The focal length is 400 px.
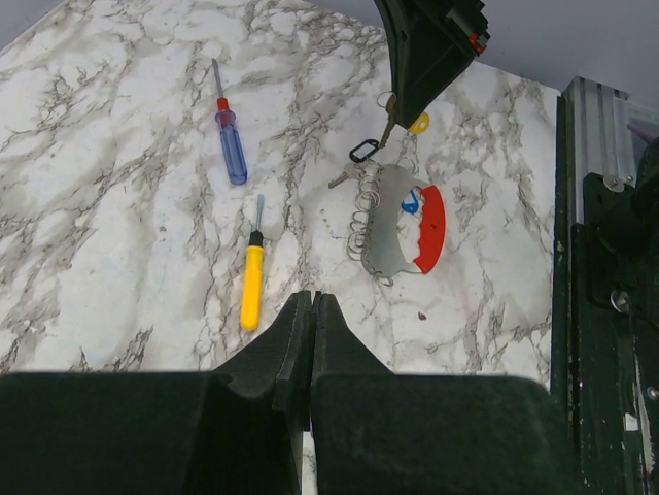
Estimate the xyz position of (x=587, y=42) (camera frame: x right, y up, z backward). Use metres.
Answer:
(0.381, 0.314, -0.598)

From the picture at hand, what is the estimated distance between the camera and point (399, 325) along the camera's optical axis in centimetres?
39.9

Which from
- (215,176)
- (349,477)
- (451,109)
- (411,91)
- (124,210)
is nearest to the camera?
(349,477)

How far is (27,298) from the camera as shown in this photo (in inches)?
13.93

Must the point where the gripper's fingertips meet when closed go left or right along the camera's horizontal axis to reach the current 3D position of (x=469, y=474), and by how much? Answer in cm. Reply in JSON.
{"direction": "right", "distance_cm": 1.6}

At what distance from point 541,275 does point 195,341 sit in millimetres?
376

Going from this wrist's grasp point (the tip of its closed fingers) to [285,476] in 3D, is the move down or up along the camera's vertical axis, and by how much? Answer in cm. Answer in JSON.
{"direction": "down", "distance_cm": 2.0}

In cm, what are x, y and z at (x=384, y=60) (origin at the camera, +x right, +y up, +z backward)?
(7.7, 28.5, -59.6)

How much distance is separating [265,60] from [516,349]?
481mm

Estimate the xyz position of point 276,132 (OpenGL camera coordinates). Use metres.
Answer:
(-0.069, 0.146, -0.493)

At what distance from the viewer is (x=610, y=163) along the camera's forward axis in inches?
22.31

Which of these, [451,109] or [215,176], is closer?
[215,176]

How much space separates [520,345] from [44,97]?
0.596 meters

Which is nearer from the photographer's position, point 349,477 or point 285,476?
point 349,477

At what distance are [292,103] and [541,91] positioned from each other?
39.6cm

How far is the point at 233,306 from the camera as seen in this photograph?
1.248 ft

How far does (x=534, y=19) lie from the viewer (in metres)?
0.591

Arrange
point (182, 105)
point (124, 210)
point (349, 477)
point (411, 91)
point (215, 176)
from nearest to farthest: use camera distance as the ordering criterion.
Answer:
point (349, 477), point (411, 91), point (124, 210), point (215, 176), point (182, 105)

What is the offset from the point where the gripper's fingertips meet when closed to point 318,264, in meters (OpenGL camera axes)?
(-0.008, 0.006, -0.268)

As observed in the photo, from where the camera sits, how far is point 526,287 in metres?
0.446

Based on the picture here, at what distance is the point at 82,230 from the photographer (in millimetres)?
393

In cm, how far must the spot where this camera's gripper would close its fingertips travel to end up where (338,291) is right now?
25.7

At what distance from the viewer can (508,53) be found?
633 mm

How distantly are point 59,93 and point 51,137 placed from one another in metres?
0.069

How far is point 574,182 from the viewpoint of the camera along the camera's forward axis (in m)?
0.539

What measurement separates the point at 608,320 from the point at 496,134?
0.906ft

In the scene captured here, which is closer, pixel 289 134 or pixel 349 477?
pixel 349 477
